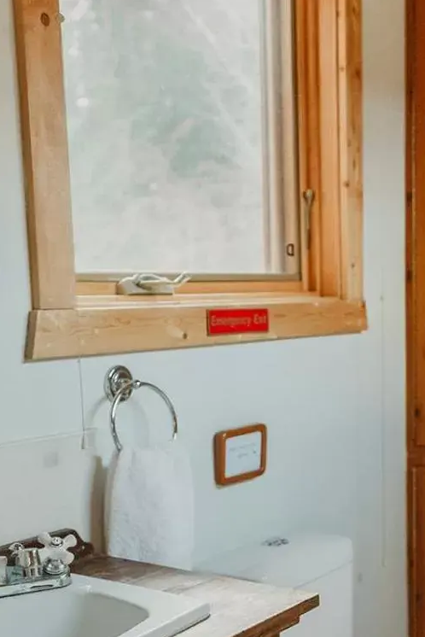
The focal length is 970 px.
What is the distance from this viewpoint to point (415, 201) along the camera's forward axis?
8.13 ft

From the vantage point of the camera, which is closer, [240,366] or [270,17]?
[240,366]

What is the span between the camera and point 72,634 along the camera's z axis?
1350mm

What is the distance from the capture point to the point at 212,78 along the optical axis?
214 cm

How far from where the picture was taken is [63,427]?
1602 millimetres

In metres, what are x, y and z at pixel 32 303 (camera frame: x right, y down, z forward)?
(-0.29, -0.02, 1.57)

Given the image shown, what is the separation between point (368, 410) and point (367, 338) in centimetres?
17

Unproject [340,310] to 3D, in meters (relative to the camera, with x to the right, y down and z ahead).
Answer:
(0.29, -0.02, 2.20)

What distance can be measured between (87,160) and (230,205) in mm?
416

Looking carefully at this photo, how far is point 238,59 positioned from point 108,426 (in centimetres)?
94

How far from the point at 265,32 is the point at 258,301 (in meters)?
0.64

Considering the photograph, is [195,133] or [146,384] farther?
[195,133]

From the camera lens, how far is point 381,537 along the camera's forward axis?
2.37 meters

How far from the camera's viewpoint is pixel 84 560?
5.13 ft

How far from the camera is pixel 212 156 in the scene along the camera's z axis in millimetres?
2133

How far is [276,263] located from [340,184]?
0.23 metres

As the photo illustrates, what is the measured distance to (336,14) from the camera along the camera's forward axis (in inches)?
88.5

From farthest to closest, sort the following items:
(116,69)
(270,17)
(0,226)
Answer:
(270,17) → (116,69) → (0,226)

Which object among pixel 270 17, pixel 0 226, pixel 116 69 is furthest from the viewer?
pixel 270 17

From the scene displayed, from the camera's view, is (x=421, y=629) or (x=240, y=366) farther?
(x=421, y=629)

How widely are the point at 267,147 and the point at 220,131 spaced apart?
0.54 feet

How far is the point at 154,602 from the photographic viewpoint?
1278 millimetres

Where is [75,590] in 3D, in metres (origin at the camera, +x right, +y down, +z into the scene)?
(-0.20, 0.39, 1.36)
